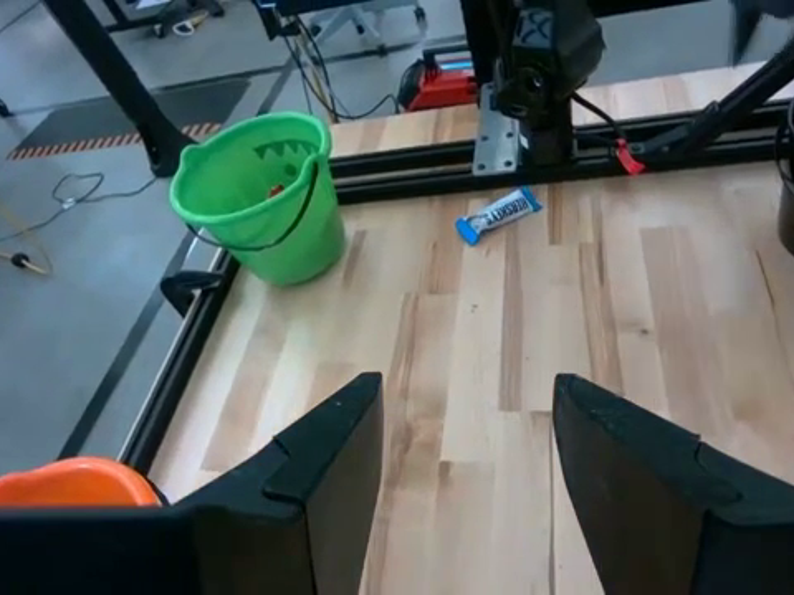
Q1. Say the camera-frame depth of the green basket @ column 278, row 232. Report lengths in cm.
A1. 50.5

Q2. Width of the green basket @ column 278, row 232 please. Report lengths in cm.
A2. 14.8

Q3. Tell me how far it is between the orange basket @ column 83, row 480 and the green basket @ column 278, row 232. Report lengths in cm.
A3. 25.7

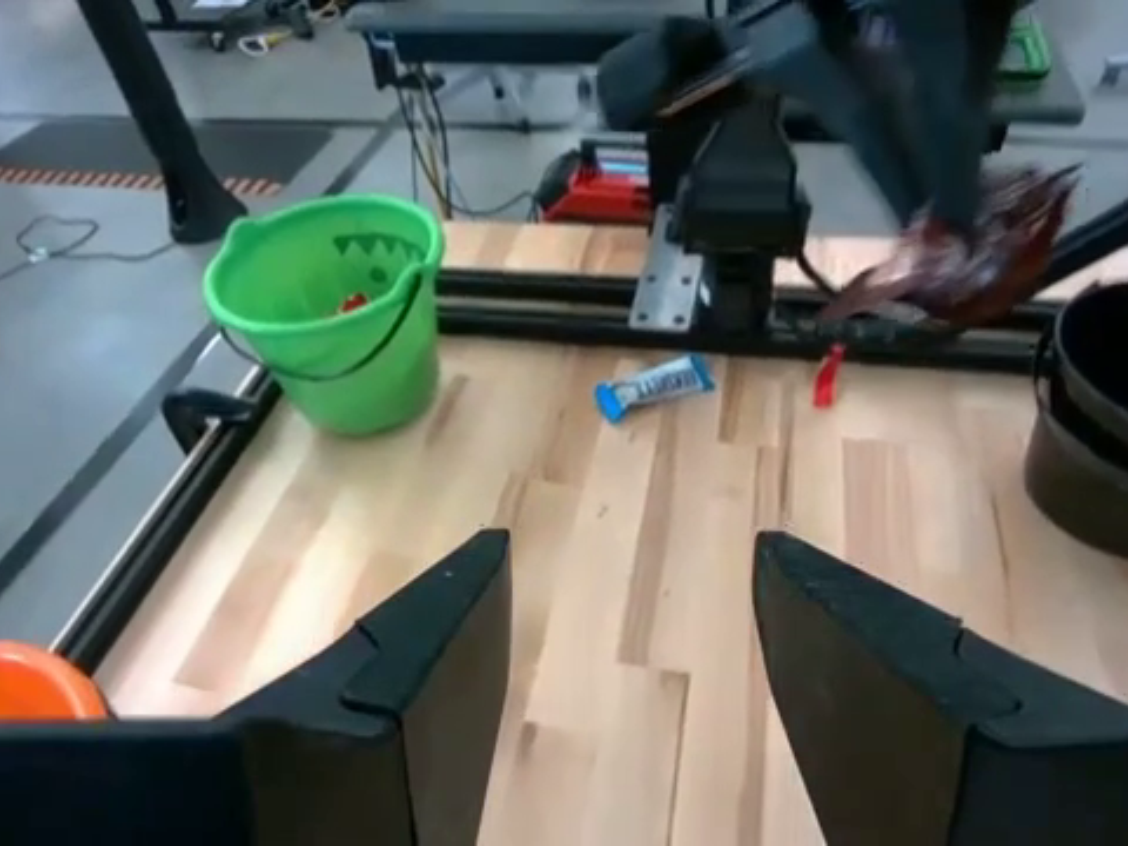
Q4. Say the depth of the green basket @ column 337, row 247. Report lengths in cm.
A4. 60.4

